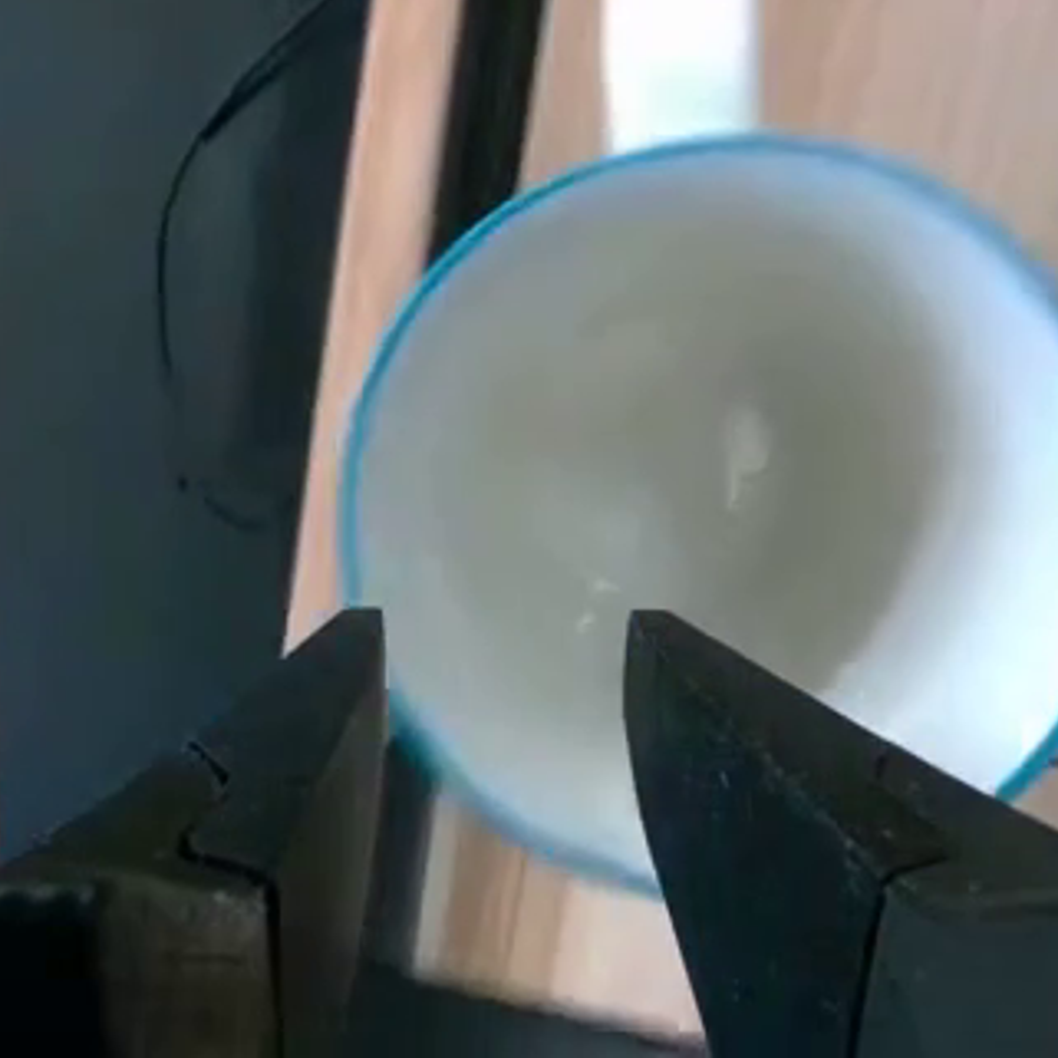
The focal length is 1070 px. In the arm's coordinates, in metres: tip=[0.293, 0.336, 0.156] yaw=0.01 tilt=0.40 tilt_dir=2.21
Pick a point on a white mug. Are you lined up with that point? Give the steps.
White mug: at (601, 426)
Where the gripper would land: (546, 628)
Offset right in the image ≈ 0.006 m
Offset up in the image ≈ 0.025 m
Image right, in the arm's axes = (cos(yaw), sin(yaw)) = (cos(0.01), sin(0.01)) = (1.000, 0.010)
Image up, in the arm's axes = (-sin(yaw), cos(yaw)) = (-0.010, 1.000)
Move = offset right * image right + offset up * image up = 0.006 * (1.000, 0.010) + 0.025 * (-0.010, 1.000) = (0.006, 0.025) m
New position = tip + move = (0.293, 0.336) + (0.006, 0.025) = (0.299, 0.361) m
Length of the move = sqrt(0.006^2 + 0.025^2) = 0.026 m
Lined up (within 0.02 m)? 0.026 >= 0.02, so no
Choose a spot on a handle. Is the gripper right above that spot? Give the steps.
Handle: at (683, 31)
Where the gripper would land: (546, 628)
Offset right in the image ≈ 0.016 m
Offset up in the image ≈ 0.071 m
Image right, in the arm's axes = (cos(yaw), sin(yaw)) = (cos(0.01), sin(0.01)) = (1.000, 0.010)
Image up, in the arm's axes = (-sin(yaw), cos(yaw)) = (-0.010, 1.000)
Move = offset right * image right + offset up * image up = 0.016 * (1.000, 0.010) + 0.071 * (-0.010, 1.000) = (0.015, 0.071) m
New position = tip + move = (0.293, 0.336) + (0.015, 0.071) = (0.308, 0.407) m
Length of the move = sqrt(0.015^2 + 0.071^2) = 0.073 m
Lined up (within 0.02 m)? 0.073 >= 0.02, so no
